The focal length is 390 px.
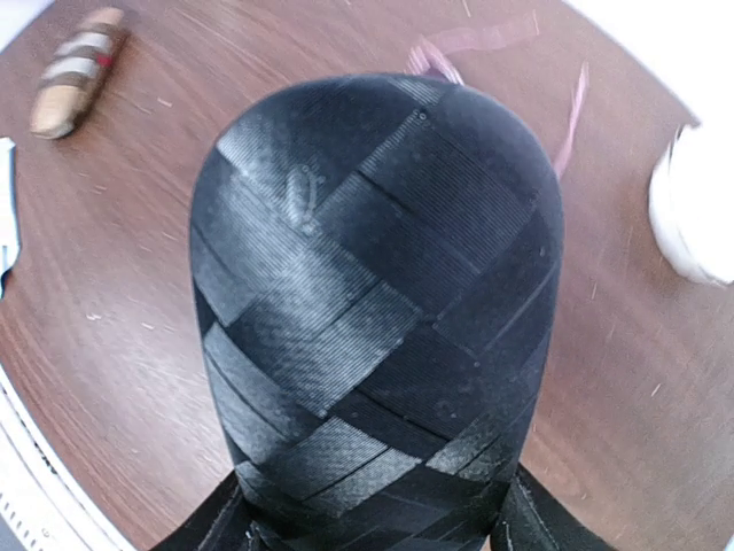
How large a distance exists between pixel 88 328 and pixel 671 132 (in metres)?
0.583

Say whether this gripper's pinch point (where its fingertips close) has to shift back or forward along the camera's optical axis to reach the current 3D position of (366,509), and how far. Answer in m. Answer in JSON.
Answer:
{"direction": "back", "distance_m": 0.031}

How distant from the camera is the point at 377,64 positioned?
0.305 metres

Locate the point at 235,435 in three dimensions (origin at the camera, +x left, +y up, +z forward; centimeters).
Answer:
(2.4, -2.9, 6.2)

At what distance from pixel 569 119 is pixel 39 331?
19.95 inches

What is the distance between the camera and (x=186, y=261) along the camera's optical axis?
26.6 cm

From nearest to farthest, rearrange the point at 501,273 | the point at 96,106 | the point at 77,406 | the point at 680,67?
the point at 501,273 < the point at 77,406 < the point at 96,106 < the point at 680,67

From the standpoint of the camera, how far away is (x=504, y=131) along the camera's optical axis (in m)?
0.048

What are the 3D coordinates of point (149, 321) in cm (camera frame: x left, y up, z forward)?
(16.6, -3.7, 25.6)

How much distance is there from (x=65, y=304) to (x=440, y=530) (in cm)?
32.9

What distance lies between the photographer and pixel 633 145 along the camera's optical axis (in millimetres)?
304

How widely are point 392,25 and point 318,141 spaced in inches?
13.66

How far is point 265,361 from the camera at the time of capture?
54 millimetres

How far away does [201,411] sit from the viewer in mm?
246

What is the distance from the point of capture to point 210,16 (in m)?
0.314

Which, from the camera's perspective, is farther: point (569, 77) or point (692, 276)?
point (569, 77)

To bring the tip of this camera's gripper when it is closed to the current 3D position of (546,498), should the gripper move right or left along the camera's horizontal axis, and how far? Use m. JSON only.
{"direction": "right", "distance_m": 0.035}

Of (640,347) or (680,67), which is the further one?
(680,67)

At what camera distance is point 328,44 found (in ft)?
1.012

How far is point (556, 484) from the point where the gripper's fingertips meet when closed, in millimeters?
232

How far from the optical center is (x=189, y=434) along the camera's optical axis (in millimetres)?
242

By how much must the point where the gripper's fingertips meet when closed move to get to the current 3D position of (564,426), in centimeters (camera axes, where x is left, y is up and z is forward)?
(-14.3, -6.1, 16.1)

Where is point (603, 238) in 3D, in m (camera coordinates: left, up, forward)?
(-0.192, 0.029, 0.283)

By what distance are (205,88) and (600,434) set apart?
1.437ft

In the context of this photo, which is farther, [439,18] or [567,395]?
[439,18]

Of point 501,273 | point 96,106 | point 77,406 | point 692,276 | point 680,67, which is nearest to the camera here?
point 501,273

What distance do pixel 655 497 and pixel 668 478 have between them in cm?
2.1
